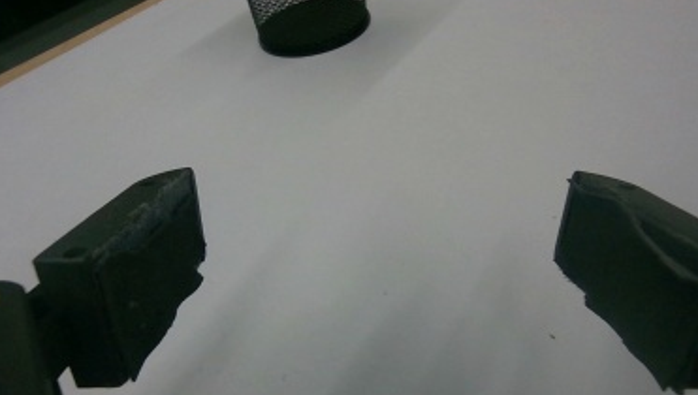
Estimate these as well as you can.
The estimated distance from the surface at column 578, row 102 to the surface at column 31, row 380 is 8.7 inches.
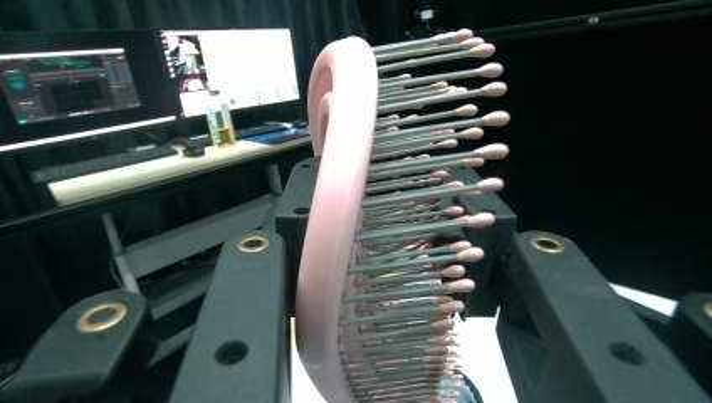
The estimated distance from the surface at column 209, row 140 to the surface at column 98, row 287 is 35.0 inches.
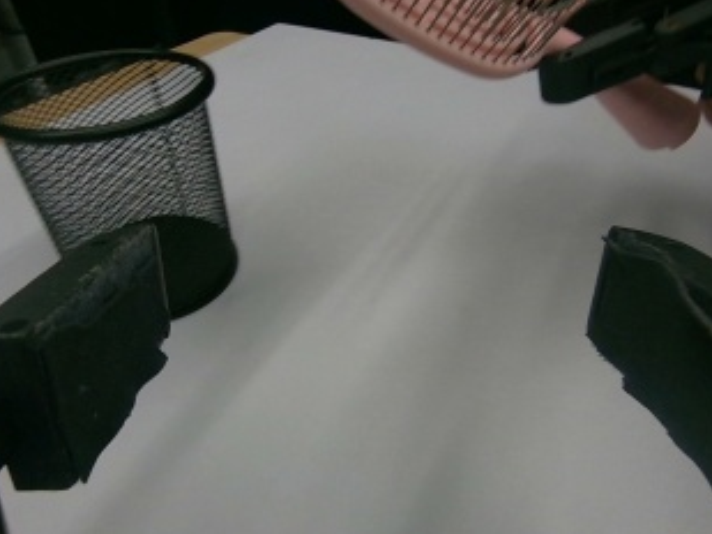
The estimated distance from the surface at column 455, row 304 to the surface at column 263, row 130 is 8.8 inches.
